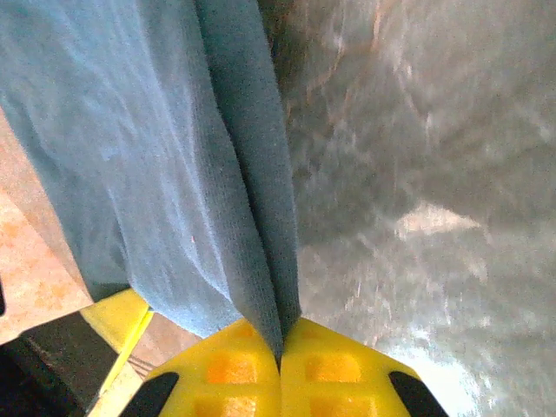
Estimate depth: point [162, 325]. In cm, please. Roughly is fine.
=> approx. 36 cm
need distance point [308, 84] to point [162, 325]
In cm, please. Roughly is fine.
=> approx. 34 cm
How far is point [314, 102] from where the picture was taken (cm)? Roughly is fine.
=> approx. 10 cm
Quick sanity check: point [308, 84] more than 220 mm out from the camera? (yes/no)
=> no
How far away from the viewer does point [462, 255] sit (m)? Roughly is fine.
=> approx. 0.10 m
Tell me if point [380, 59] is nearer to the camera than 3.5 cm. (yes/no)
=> no
